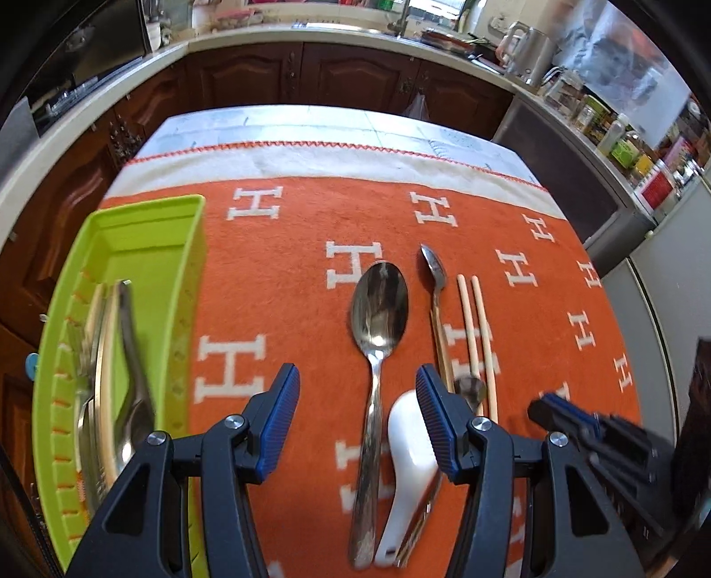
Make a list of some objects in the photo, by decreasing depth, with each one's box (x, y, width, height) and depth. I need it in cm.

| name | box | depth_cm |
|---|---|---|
| orange tablecloth | [104, 143, 535, 435] | 21.7 |
| metal spoon | [420, 245, 34, 148] | 21.4 |
| wooden chopstick | [457, 274, 26, 142] | 20.4 |
| wooden chopstick | [471, 276, 27, 147] | 20.1 |
| metal spoon | [349, 262, 59, 308] | 17.3 |
| metal spoon | [454, 375, 33, 38] | 16.7 |
| white ceramic spoon | [374, 390, 63, 177] | 13.5 |

